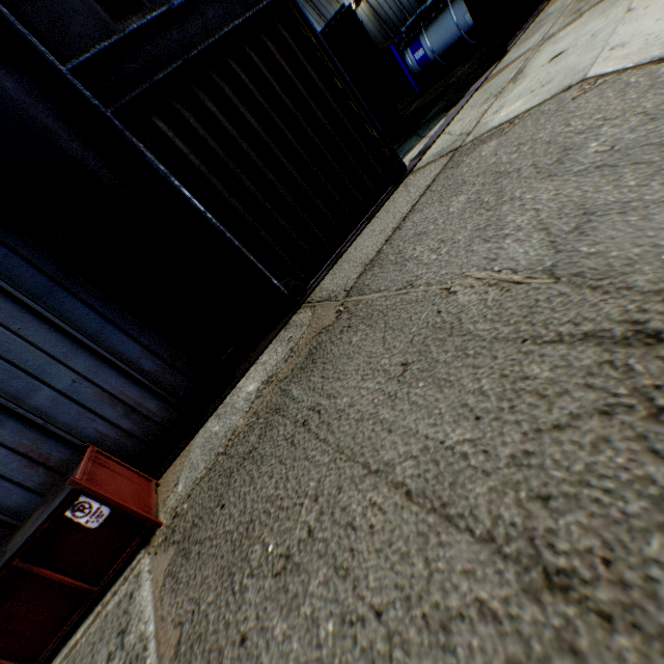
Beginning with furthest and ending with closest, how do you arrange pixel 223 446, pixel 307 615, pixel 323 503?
pixel 223 446
pixel 323 503
pixel 307 615

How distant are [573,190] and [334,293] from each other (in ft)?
11.8

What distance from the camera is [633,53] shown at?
15.8 feet

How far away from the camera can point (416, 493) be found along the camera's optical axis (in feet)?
7.30

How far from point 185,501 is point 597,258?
533 centimetres

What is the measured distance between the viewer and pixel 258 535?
298cm

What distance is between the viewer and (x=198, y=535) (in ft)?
11.9

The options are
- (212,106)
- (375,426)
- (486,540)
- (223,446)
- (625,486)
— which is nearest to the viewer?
(625,486)

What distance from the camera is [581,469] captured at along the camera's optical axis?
170 cm

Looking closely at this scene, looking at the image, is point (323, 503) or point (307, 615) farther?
point (323, 503)

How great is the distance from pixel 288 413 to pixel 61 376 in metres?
3.80

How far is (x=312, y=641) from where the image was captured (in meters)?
2.02

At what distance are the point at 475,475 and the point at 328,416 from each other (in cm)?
174

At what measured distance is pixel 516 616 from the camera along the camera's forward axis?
1.49 m

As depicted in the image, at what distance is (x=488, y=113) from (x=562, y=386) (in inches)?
295

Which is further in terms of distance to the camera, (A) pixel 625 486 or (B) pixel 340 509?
(B) pixel 340 509

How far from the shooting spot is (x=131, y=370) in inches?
221

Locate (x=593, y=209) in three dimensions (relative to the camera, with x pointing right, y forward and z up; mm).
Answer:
(2575, 3264, 1209)

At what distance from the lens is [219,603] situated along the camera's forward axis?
274cm

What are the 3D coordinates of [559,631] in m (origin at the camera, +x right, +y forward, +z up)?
(0.94, 1.37, -1.24)

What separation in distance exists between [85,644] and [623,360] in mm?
5757

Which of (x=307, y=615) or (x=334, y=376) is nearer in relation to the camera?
(x=307, y=615)

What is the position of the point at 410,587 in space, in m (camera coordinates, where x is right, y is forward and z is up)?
(0.44, 1.86, -1.43)
